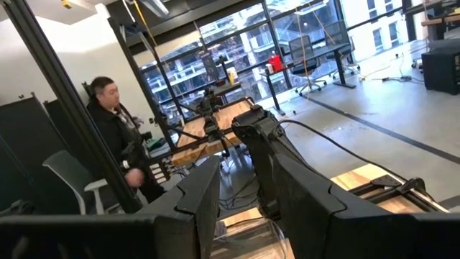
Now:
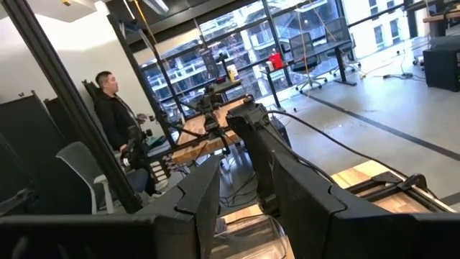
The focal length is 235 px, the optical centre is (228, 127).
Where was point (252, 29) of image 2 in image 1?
[252, 32]
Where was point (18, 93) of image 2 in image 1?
[18, 95]
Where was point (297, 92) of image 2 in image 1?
[296, 94]
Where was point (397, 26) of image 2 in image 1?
[396, 29]
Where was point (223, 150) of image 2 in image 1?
[223, 152]
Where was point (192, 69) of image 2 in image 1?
[191, 71]
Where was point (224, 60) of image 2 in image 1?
[224, 63]
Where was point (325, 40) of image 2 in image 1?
[324, 43]
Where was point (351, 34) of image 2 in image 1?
[350, 37]
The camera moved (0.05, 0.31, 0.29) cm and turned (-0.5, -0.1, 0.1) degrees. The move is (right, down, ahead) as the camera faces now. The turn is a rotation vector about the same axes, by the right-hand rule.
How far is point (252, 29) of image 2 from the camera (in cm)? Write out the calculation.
Same point in image 1: (252, 32)
Lens distortion: small
With the camera's turn undone = (252, 32) rotated by (0.5, 0.1, -0.1) degrees = (252, 30)
Parallax in y = 30 - 29 = 1 px, too small to triangulate
Depth by eye ≈ 479.7 cm
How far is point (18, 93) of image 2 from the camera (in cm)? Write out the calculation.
Same point in image 1: (18, 95)
Lens distortion: small
With the camera's turn undone = (18, 95) rotated by (0.5, 0.1, -0.1) degrees = (18, 93)
Parallax in x = 18 - 18 = 0 px, too small to triangulate
Depth by eye ≈ 304.1 cm
